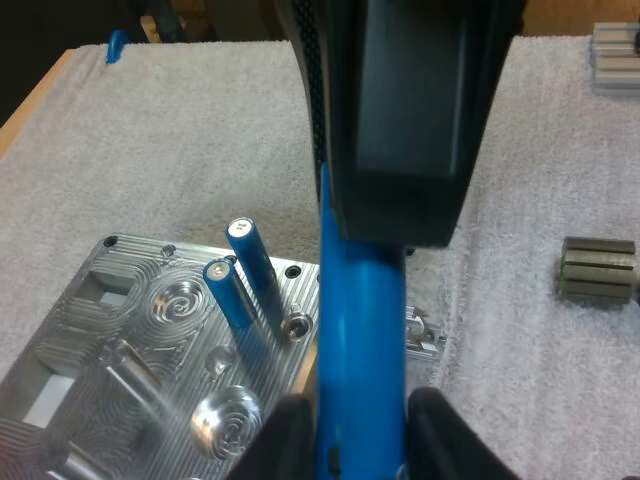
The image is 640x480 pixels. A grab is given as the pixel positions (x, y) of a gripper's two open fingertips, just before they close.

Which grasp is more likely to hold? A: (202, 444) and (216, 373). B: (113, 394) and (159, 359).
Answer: B

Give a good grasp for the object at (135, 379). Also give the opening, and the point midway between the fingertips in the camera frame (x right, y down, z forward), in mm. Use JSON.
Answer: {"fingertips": [[122, 409], [149, 353]], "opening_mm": 34, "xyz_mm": [-108, 71, 337]}

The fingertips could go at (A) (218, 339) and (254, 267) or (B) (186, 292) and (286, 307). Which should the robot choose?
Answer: B

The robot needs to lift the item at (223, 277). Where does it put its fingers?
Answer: [[214, 322], [254, 282]]

